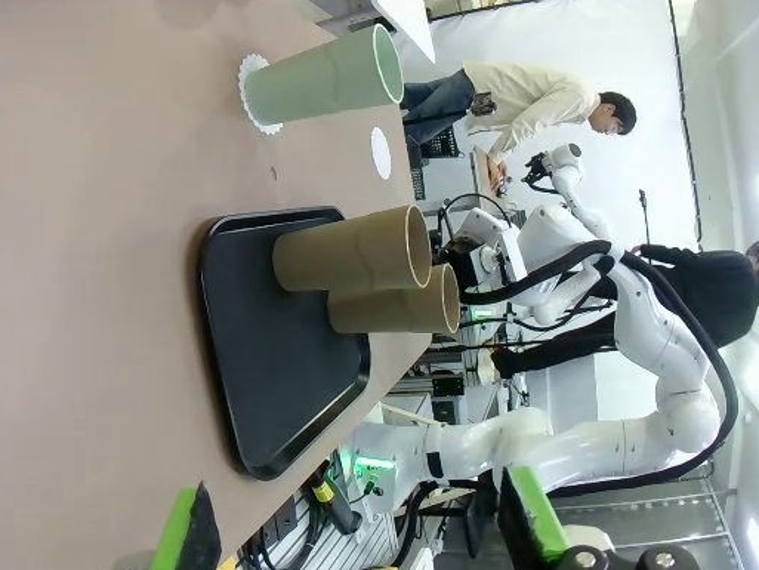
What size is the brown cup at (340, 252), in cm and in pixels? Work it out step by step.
Physical size ≈ 17.2 cm
Edge pixels: (272, 258), (430, 245)
Size in pixels = √((430 - 272)² + (258 - 245)²) = 159 px
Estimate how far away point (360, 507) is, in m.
0.999
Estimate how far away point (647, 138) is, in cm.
301.7
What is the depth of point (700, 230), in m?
3.170
